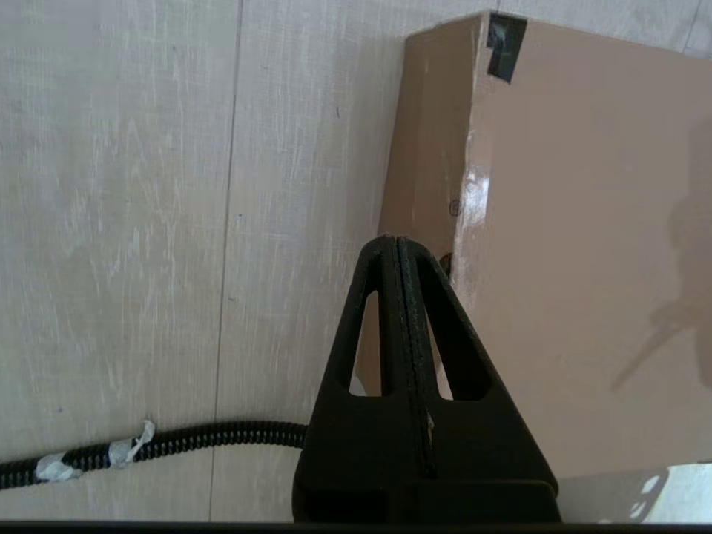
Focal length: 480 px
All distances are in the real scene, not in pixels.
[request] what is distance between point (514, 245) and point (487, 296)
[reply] 3.1 cm
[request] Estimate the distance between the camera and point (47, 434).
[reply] 28.9 cm
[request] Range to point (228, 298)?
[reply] 30.3 cm
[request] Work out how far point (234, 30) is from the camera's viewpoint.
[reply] 26.5 cm
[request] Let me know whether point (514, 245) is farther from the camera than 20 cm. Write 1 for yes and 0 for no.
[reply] 1
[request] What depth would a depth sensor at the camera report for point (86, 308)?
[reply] 27.7 cm
